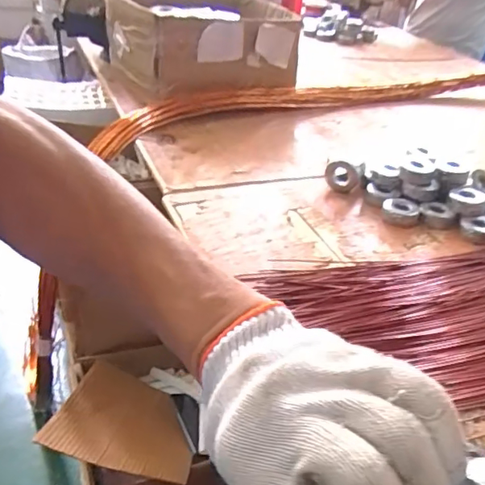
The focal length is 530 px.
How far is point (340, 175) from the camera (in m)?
0.80
